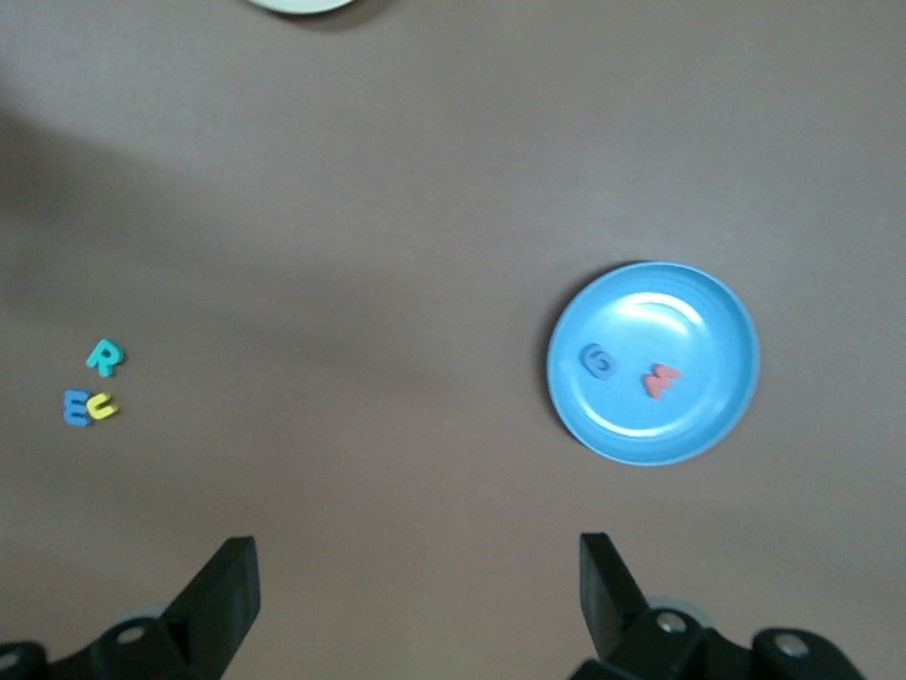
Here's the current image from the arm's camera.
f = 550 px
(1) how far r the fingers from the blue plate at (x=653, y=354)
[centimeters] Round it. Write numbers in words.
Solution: forty-two centimetres
